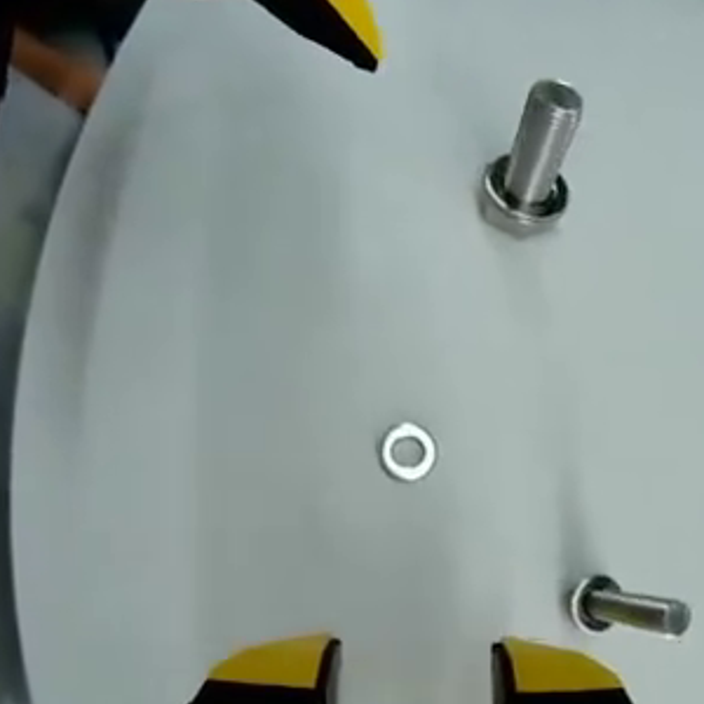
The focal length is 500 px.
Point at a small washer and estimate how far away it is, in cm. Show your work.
Location: (407, 432)
Endpoints: (408, 423), (408, 482)
Apparent span = 482 − 423 = 59 px
Actual span ≈ 2.0 cm
Distance = focal length × actual span / apparent span = 500 × 2.0 / 59 = 16.9 cm
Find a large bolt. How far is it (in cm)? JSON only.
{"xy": [526, 193], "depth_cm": 17.5}
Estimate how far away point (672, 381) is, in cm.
17.8
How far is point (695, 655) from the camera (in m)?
0.15
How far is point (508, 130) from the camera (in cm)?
21.0
